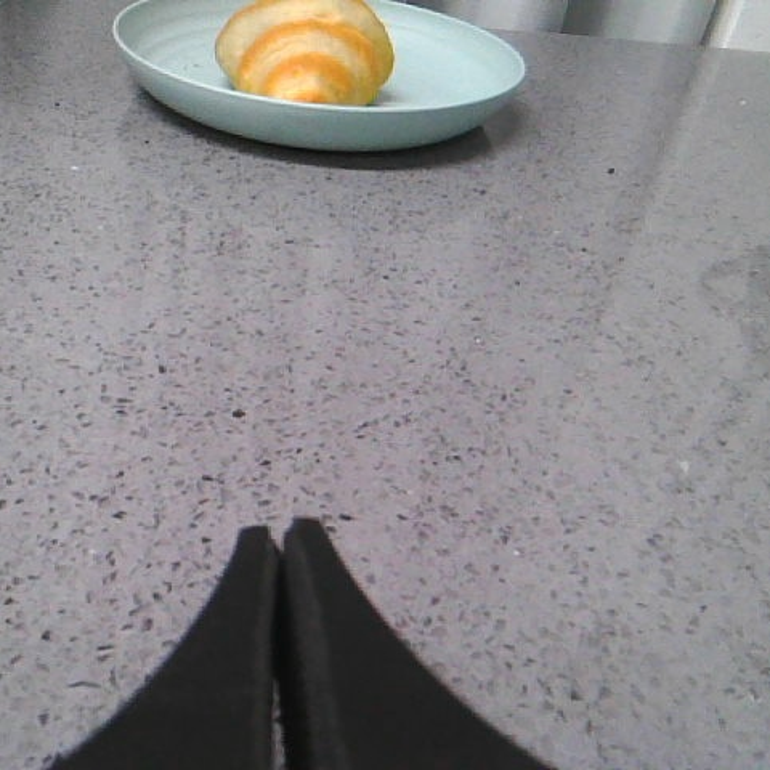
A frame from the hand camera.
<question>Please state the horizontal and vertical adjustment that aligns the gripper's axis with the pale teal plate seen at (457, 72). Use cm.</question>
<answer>right by 9.8; up by 7.0</answer>
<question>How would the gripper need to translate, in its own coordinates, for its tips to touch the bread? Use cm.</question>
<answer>right by 1.9; up by 7.9; forward by 27.4</answer>
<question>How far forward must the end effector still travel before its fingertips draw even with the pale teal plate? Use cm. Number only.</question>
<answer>35.8</answer>
